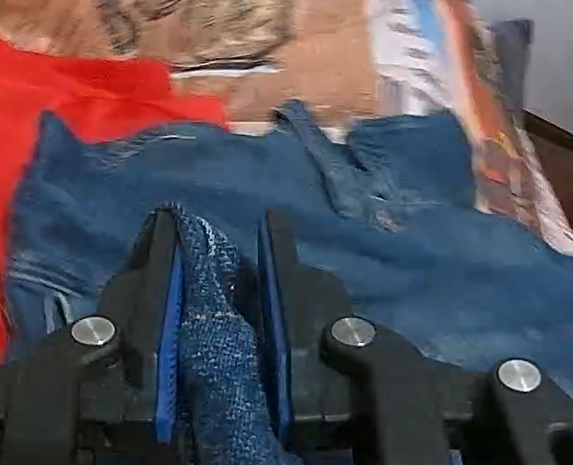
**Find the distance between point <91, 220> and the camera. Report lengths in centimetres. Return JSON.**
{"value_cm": 25.1}

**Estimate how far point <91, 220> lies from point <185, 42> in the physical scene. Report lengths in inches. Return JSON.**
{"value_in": 11.4}

